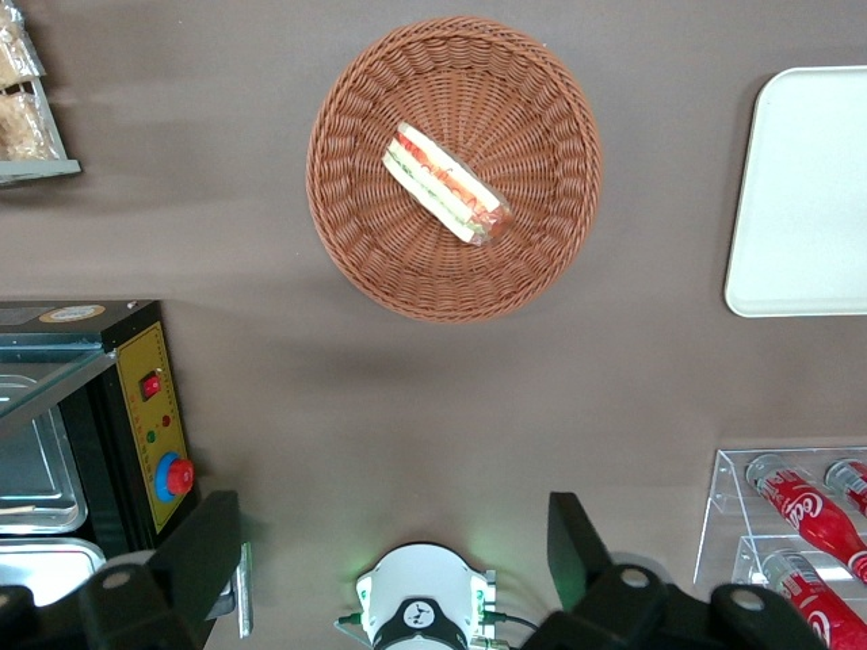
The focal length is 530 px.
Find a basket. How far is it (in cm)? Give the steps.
Pixel: (470, 81)
Endpoints: (308, 169), (600, 169)
Size in the image = 600 - 308 = 292 px
Physical size: about 28.9 cm
Depth = focal length * physical size / size in the image = 530 * 28.9 / 292 = 52.5 cm
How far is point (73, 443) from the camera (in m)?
0.539
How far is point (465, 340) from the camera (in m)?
0.640
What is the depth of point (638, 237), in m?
0.596
